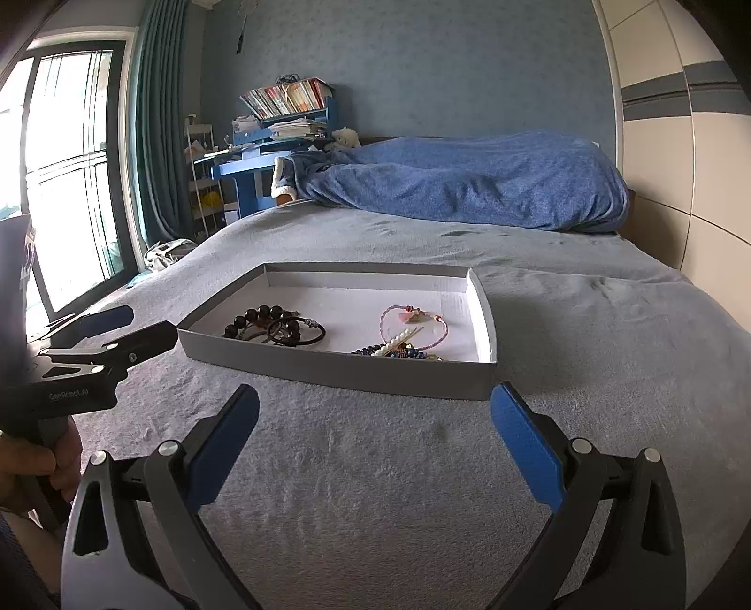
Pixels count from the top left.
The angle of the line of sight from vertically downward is 63 degrees.
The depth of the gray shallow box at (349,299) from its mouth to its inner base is 33 mm.
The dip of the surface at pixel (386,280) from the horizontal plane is 82 degrees.
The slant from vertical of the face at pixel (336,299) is 87 degrees.
